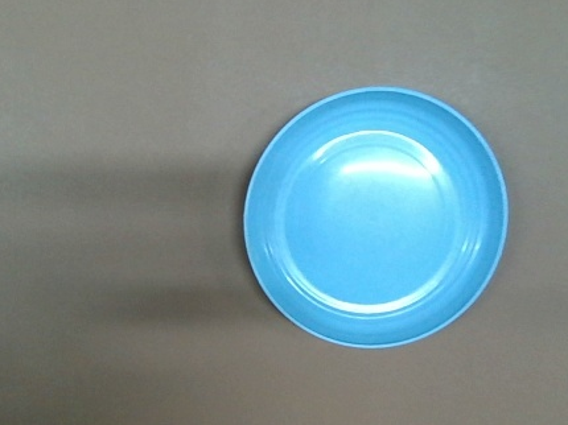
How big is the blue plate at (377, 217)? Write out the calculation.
True size ≈ 19.7 cm
Edge pixels: (243, 218), (507, 218)
Apparent size = 507 - 243 = 264 px
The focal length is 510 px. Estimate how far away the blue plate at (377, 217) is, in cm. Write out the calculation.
Distance = focal length * true size / apparent size = 510 * 19.7 / 264 = 38.1 cm
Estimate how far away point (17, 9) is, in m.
0.371
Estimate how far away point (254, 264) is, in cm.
38.9
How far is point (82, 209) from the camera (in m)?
0.404
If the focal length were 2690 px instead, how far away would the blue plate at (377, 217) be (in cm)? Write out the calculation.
Distance = focal length * true size / apparent size = 2690 * 19.7 / 264 = 200.7 cm
